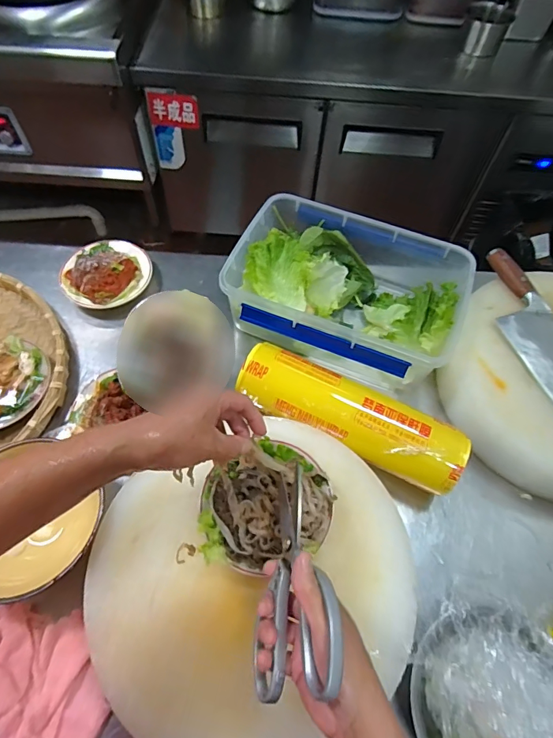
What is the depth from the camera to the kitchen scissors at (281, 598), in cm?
37.2
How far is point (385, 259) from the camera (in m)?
0.651
